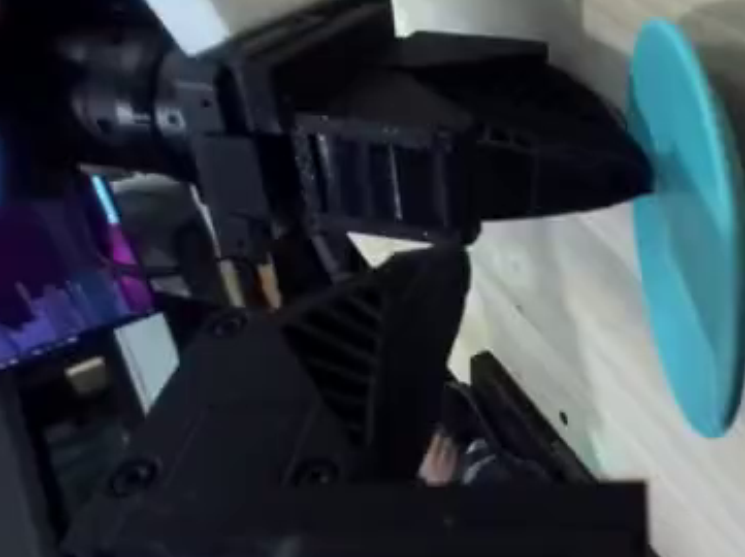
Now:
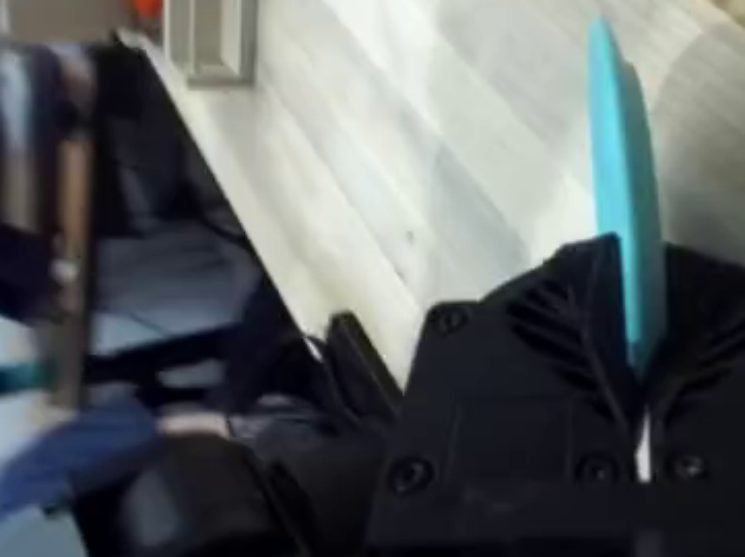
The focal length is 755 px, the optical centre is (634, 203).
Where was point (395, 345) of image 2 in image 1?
[533, 380]
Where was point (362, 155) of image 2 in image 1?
hidden
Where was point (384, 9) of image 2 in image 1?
hidden
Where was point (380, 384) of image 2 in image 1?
[531, 427]
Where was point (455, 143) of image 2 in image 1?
hidden
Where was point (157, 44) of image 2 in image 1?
hidden
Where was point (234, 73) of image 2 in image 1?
hidden
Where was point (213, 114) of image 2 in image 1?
hidden
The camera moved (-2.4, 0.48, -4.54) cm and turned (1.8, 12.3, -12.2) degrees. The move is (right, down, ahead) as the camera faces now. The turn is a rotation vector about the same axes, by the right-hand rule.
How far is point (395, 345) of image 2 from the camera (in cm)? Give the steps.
In image 1: (533, 380)
Lens distortion: small
Without the rotation = (533, 380) rotated by (-1.8, -12.3, 12.2) degrees = (319, 371)
Shift in x = 319 - 395 = -76 px
Pixels from centre = 319 - 634 = -315 px
Depth = (focal length · move right - pixels from centre · move ahead) / shift = (755 · (-2.4) - (-315) · (-4.54)) / (-76) = (-1812 - 1430.1) / (-76) = -3242.1 / (-76) = 42.7 cm
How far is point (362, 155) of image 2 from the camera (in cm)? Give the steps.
In image 1: hidden, so can't triangulate
Depth by eye ≈ 42.6 cm
